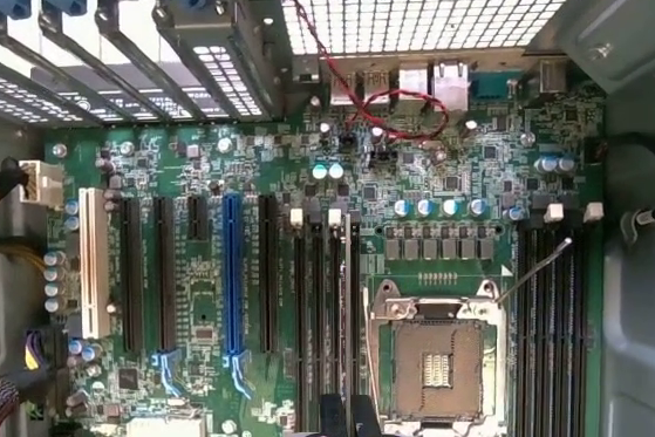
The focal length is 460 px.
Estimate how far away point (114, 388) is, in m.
0.28
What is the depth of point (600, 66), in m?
0.19
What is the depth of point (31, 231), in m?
0.27
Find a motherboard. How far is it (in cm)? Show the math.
Pixel: (244, 272)
Edge pixels: (47, 299), (601, 274)
Size in the image = sqrt((601 - 47)^2 + (299 - 274)^2) = 555 px
Physical size: about 32.0 cm
Distance from the camera = focal length * physical size / size in the image = 460 * 32.0 / 555 = 26.5 cm
